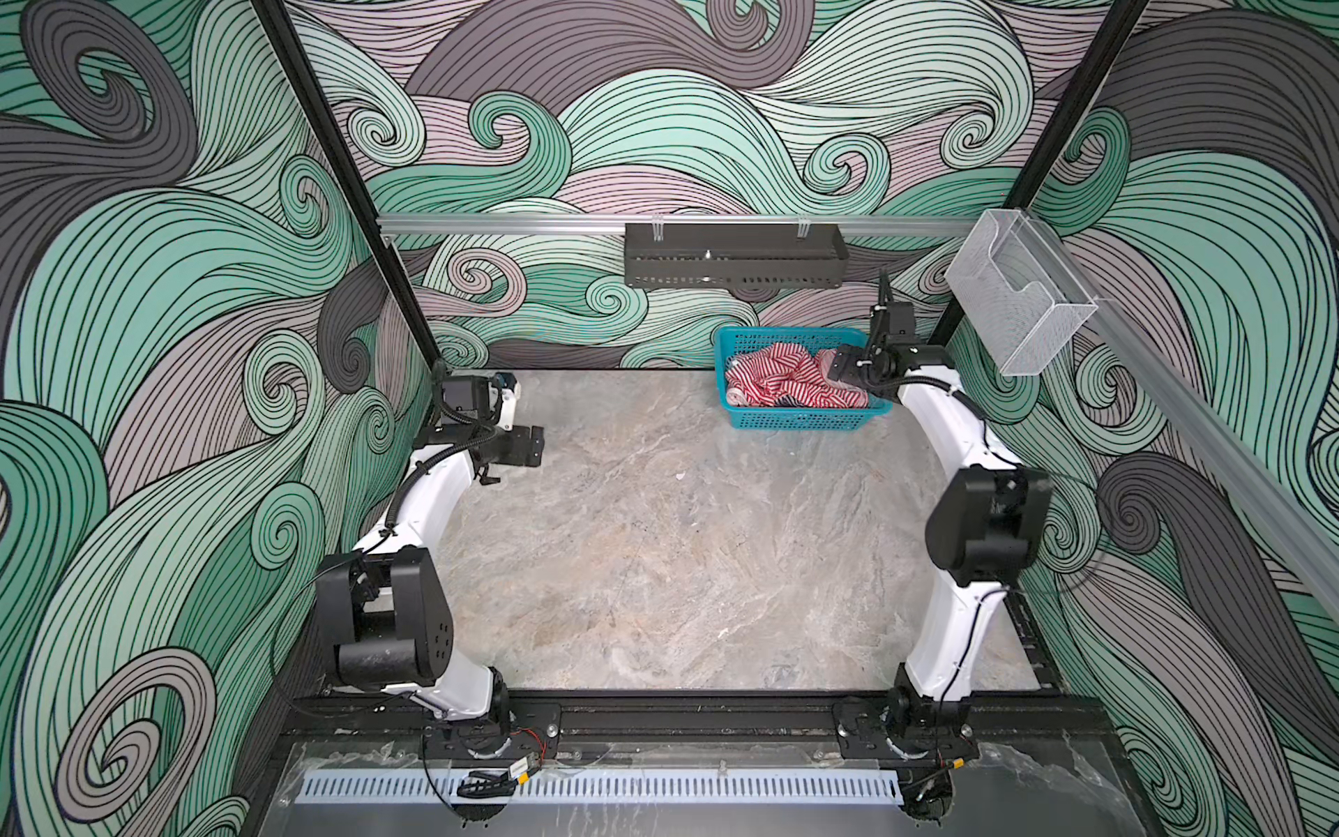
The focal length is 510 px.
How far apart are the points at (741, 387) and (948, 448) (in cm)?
53.2
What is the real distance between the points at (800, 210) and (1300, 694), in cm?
90.3
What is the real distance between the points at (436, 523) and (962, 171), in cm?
102.1
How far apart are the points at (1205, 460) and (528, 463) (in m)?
0.887
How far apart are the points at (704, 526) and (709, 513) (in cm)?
3.3
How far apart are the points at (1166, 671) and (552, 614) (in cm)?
88.3
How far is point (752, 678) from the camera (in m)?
0.803
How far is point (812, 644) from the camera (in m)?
0.833
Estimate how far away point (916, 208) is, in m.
0.960
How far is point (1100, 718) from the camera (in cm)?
76.6
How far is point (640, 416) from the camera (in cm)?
115.3
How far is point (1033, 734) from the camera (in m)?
0.759
